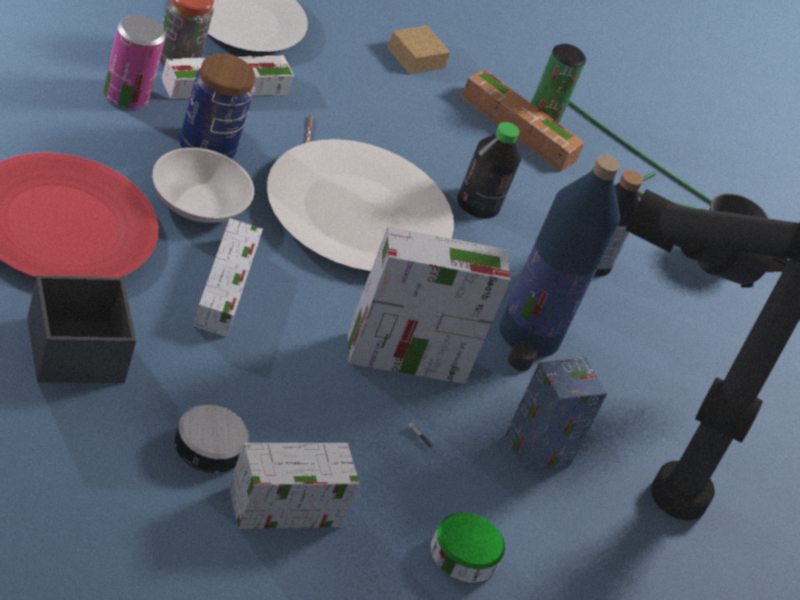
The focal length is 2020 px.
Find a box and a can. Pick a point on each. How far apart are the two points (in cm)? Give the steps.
Box: at (555, 413), depth ≈ 247.9 cm
Can: at (467, 547), depth ≈ 238.6 cm
Offset across the image ≈ 18.9 cm
Depth offset = 247.9 − 238.6 = 9.3 cm
Straight-line distance = √(offset across the image² + depth offset²) = √(18.9² + 9.3²) = 21.1 cm
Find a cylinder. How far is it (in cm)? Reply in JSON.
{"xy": [522, 356], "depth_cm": 266.8}
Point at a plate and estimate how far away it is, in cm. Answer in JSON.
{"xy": [72, 217], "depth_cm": 264.6}
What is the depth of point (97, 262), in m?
2.593
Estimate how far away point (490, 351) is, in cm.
269.3
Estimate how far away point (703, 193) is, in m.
3.078
